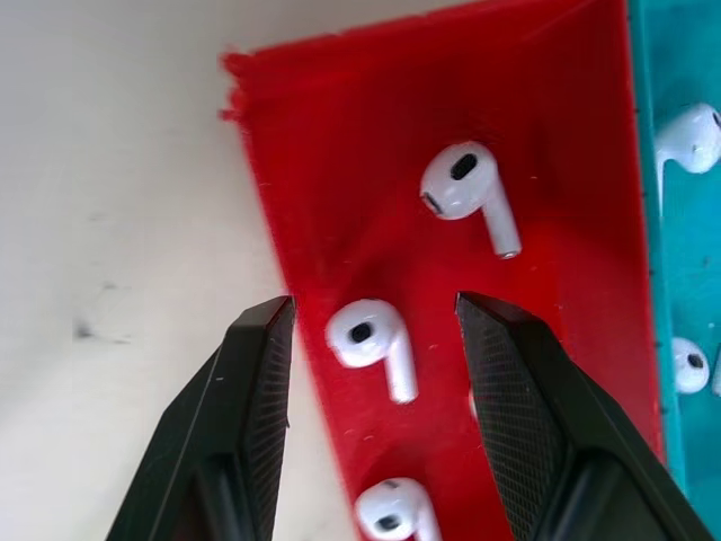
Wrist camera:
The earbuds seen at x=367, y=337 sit 112 mm from the camera.
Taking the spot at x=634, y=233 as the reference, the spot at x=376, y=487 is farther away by 33 mm.
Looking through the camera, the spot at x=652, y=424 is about 104 mm away.
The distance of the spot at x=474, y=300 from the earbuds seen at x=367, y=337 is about 28 mm.
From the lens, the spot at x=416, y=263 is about 123 mm away.
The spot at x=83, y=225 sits 109 mm from the camera.
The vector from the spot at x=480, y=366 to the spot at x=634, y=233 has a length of 45 mm.
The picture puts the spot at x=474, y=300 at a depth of 103 mm.
